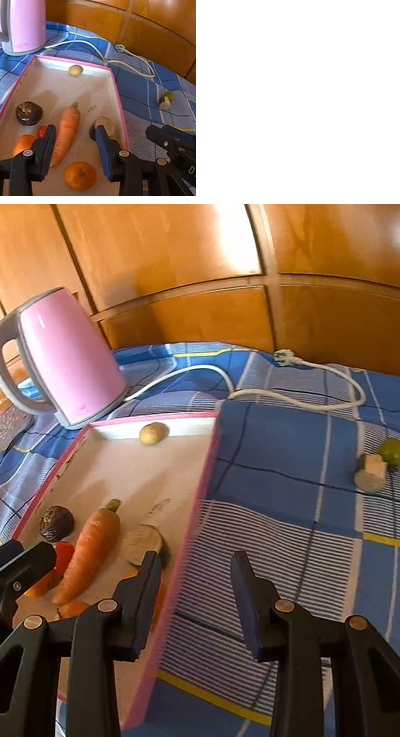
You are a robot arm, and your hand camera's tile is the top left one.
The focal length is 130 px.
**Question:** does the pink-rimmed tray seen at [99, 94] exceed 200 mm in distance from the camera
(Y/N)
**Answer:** Y

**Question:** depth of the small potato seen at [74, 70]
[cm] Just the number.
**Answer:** 29

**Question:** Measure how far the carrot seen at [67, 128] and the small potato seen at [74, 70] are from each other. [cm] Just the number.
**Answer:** 15

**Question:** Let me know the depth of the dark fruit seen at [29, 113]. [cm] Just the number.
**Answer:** 17

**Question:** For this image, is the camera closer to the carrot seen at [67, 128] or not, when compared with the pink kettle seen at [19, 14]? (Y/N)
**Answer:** Y

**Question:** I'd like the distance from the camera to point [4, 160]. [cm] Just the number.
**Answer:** 6

